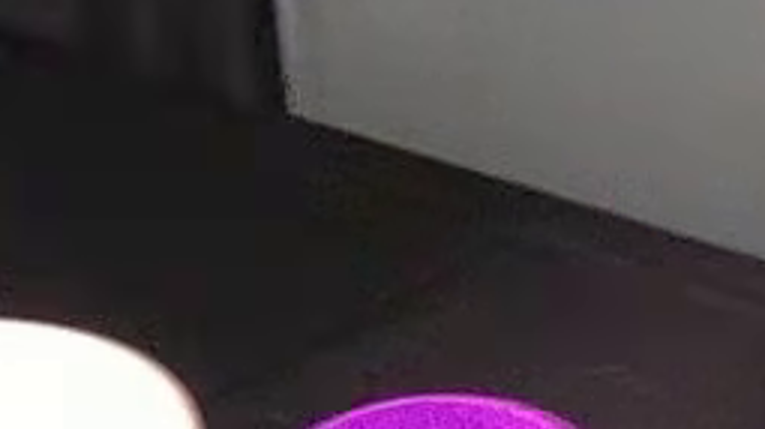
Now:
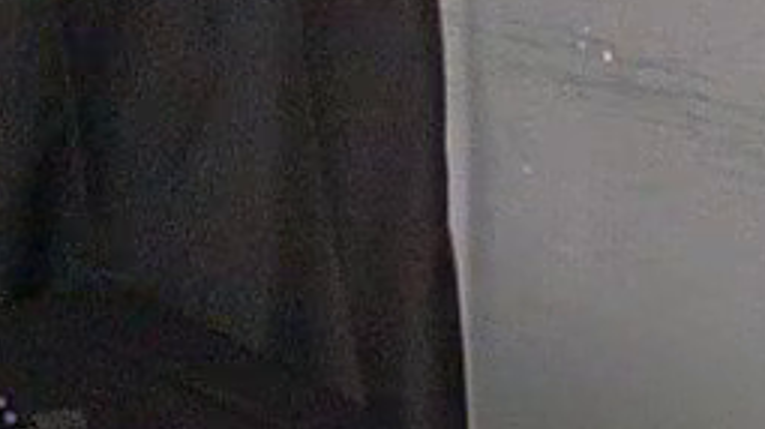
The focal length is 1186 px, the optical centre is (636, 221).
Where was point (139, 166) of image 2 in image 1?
out of view
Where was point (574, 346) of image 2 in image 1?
[406, 82]
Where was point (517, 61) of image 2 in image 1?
out of view
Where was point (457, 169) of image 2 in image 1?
out of view
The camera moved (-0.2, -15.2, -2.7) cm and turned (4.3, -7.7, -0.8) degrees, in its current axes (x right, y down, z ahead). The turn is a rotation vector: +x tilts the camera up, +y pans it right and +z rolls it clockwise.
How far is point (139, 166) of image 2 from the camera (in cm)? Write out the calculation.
In image 1: out of view, so can't triangulate
Depth ≈ 93.6 cm
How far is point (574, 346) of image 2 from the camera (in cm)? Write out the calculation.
In image 1: (406, 82)
Lens distortion: small
Without the rotation = (406, 82) rotated by (-4.3, 7.7, 0.8) degrees = (570, 171)
Shift in y = 171 - 346 = -175 px
Pixels from centre = 171 - 221 = -50 px
Depth = (focal length · move down - pixels from centre · move ahead) / shift = (1186 · (-15.2) - (-50) · (-2.7)) / (-175) = (-18027.2 - 135) / (-175) = -18162.2 / (-175) = 103.8 cm
